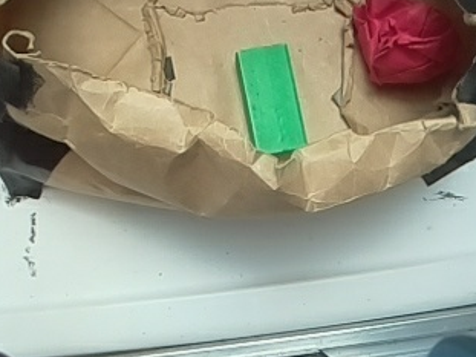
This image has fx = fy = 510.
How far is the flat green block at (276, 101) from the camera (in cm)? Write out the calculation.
Actual size ~ 3.1 cm
Edge pixels: (245, 107), (299, 97)
Apparent size = sqrt((299 - 245)**2 + (107 - 97)**2) = 55 px
Depth = focal length * actual size / apparent size = 510 * 3.1 / 55 = 28.7 cm
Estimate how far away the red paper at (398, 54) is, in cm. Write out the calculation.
Actual size ~ 4.9 cm
Edge pixels: (378, 87), (429, 5)
Apparent size = sqrt((429 - 378)**2 + (87 - 5)**2) = 97 px
Depth = focal length * actual size / apparent size = 510 * 4.9 / 97 = 25.8 cm
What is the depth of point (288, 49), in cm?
29.2
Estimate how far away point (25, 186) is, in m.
0.295
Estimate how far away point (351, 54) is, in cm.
29.3
